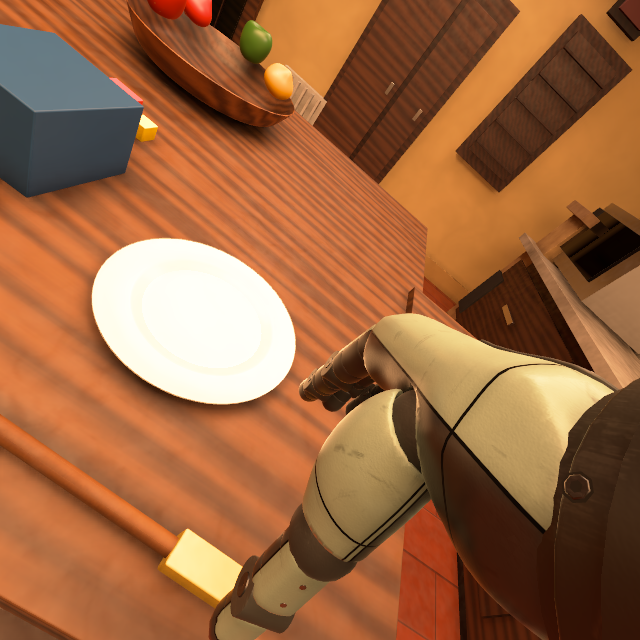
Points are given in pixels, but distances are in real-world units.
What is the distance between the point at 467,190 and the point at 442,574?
2890mm

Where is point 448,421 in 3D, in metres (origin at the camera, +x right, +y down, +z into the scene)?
(0.026, 0.020, 0.069)

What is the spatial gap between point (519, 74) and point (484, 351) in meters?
3.44

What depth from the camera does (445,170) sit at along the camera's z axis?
3.06 metres

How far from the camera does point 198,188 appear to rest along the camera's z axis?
2.055ft

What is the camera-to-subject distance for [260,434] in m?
0.40

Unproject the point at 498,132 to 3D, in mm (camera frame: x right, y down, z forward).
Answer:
(1405, -1476, 2707)

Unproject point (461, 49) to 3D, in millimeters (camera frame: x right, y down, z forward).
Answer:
(1031, -1970, 2505)

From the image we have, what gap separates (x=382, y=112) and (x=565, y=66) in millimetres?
1285

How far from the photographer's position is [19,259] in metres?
0.36

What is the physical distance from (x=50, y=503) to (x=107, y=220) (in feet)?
1.13

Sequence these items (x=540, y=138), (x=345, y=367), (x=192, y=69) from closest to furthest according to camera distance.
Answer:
(x=345, y=367)
(x=192, y=69)
(x=540, y=138)

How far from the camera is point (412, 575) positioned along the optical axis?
139.1 centimetres

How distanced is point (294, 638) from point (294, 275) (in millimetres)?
495

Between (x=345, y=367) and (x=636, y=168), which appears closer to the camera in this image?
(x=345, y=367)

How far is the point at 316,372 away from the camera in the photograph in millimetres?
192

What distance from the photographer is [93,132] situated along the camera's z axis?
16.71 inches

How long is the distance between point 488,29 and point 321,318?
9.720ft

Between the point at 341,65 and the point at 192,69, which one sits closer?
the point at 192,69

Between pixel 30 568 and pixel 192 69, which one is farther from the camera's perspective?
pixel 192 69

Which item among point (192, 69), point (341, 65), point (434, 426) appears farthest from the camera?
point (341, 65)

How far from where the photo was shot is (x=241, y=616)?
10.6 centimetres

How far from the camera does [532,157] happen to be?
275.6 cm
